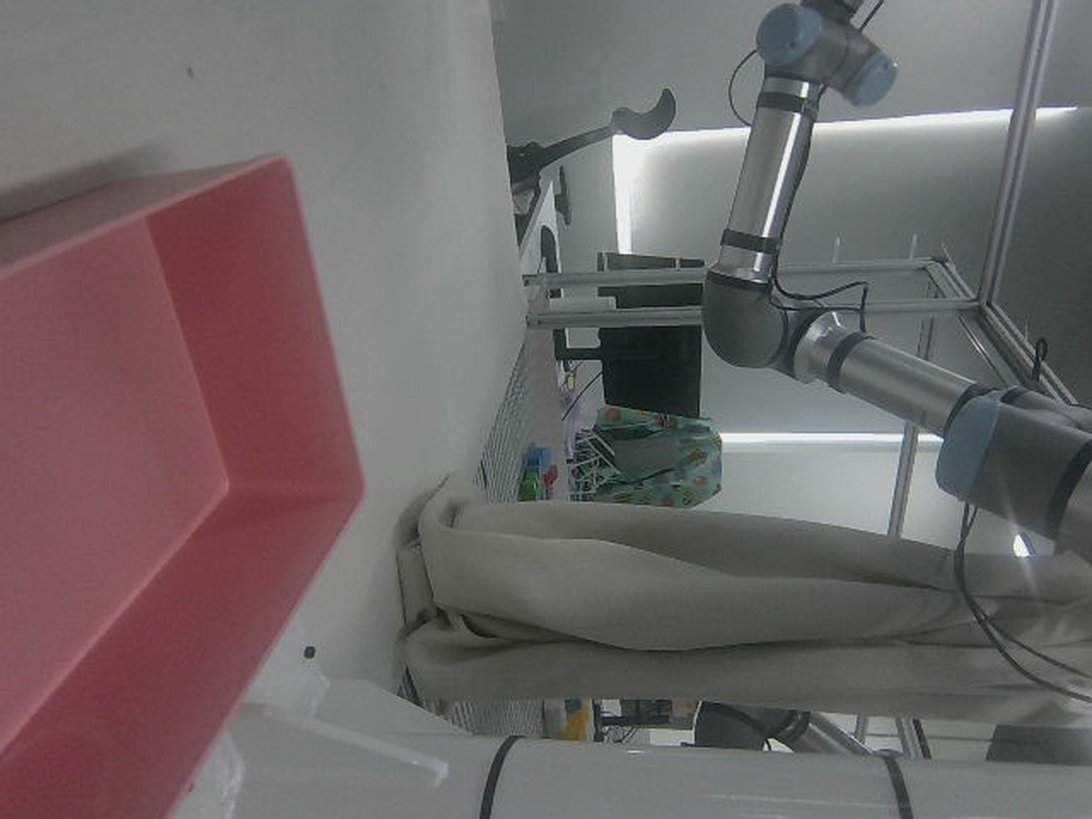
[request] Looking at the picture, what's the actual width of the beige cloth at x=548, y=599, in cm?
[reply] 21
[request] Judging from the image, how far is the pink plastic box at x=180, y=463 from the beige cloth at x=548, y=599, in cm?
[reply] 45
